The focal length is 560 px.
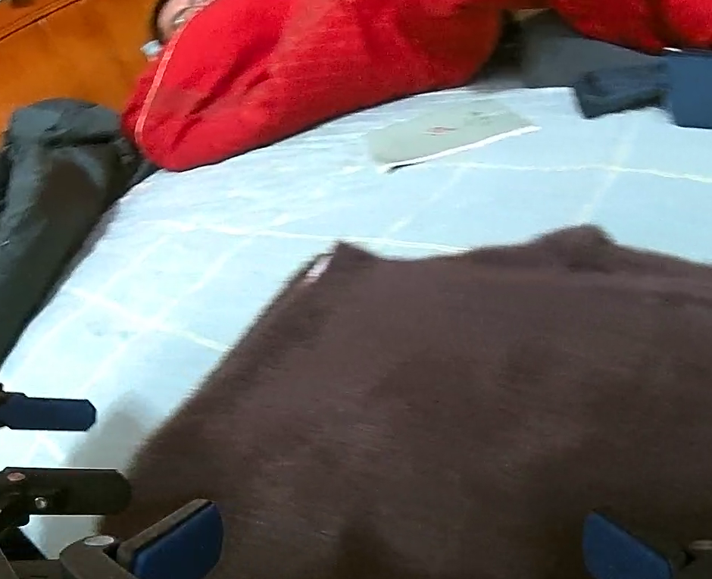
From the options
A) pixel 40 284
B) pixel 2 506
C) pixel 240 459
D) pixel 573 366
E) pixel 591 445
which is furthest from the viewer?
pixel 40 284

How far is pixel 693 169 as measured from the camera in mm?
416

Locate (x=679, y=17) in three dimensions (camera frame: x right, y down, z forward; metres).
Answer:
(0.345, -0.321, 0.507)

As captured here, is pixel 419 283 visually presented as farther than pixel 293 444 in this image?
Yes

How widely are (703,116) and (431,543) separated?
20.01 inches

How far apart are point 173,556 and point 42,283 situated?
26.96 inches

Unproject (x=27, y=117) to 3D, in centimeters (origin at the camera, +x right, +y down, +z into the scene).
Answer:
(-62.9, -35.3, 92.7)

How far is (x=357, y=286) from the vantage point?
0.359 metres

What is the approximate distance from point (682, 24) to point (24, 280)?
2.714 ft

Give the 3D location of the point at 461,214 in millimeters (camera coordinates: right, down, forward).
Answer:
(87, -63, 467)

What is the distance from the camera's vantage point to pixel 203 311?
0.478 metres

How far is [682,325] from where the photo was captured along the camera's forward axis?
0.225 metres

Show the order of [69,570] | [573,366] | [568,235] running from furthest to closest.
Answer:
[568,235]
[573,366]
[69,570]

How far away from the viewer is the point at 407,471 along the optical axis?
223 mm

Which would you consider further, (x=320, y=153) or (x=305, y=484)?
(x=320, y=153)

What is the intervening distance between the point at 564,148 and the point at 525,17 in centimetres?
32.3

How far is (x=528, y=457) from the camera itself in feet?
0.674

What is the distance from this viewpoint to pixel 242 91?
0.875 m

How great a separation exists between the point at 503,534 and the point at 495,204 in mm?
329

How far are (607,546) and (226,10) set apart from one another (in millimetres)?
987

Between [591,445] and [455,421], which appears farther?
[455,421]

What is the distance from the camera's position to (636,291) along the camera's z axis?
25.1 cm

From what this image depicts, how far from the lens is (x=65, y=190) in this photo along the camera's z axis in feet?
2.577
